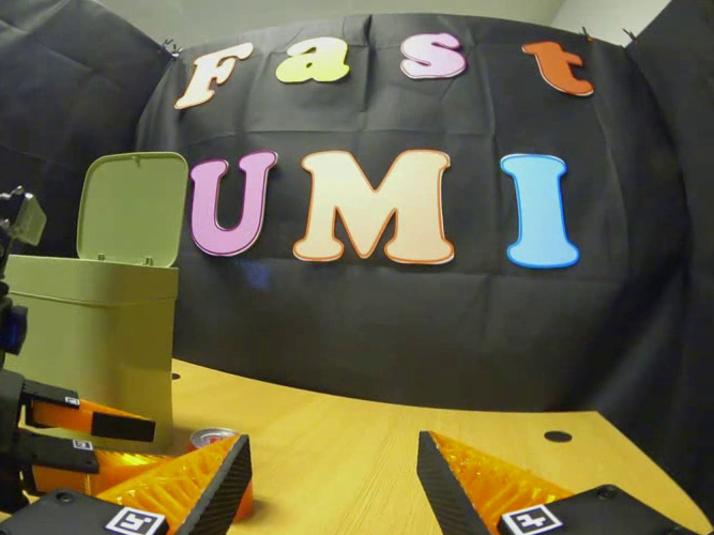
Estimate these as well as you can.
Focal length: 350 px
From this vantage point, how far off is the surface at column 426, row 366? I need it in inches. Roughly 28.8 inches from the viewpoint.
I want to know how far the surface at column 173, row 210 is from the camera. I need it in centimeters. Somewhere near 46.2 centimeters.
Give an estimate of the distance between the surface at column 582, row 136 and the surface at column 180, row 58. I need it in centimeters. I get 162.4 centimeters.
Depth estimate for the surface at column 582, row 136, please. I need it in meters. Estimated at 0.673 meters.
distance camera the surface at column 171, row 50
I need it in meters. It's 1.090 meters away.
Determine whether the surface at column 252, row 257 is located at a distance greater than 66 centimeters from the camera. Yes
